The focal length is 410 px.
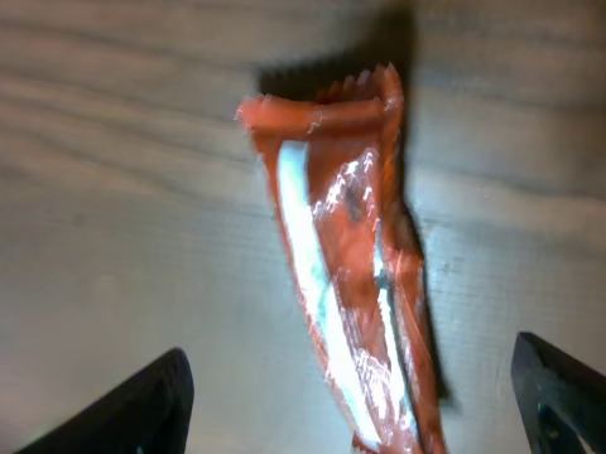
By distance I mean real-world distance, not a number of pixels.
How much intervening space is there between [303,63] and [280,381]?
0.157 meters

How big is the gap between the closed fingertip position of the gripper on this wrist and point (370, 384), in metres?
0.062

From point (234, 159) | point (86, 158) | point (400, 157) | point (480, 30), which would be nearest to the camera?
point (480, 30)

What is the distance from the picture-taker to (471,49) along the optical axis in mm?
106

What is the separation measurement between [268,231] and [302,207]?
0.041 metres

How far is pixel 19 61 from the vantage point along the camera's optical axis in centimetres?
15.5

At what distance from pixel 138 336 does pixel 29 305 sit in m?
0.069

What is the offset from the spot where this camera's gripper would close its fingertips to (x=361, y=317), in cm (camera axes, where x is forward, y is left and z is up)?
(4.6, -1.2, 0.3)

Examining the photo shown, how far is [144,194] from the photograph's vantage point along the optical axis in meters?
0.172

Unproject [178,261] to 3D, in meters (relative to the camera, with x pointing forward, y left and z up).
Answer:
(0.187, 0.054, -0.015)

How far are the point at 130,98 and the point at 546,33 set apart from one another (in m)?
0.132

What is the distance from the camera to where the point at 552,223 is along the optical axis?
0.403ft

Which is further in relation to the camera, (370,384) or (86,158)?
(86,158)

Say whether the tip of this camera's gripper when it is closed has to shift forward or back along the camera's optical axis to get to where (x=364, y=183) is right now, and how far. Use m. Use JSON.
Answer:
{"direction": "forward", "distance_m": 0.020}

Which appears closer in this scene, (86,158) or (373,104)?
(373,104)

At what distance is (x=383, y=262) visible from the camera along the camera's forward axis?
13.2 centimetres

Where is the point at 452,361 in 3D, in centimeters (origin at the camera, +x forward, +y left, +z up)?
(16.8, -6.3, -5.7)

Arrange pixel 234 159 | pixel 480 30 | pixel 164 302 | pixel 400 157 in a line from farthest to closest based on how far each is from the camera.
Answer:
pixel 164 302 > pixel 234 159 > pixel 400 157 > pixel 480 30

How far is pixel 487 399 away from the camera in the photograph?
6.81 inches

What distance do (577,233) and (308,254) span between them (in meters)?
0.086

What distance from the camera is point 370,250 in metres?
0.129

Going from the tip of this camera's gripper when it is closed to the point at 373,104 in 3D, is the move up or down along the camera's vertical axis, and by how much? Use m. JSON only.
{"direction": "up", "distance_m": 0.067}

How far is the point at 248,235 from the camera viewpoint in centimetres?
16.6

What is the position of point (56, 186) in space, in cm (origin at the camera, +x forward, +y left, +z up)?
(18.5, 10.5, 1.8)

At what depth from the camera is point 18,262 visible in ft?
0.740

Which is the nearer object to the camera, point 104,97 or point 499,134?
point 499,134

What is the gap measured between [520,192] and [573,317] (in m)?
0.055
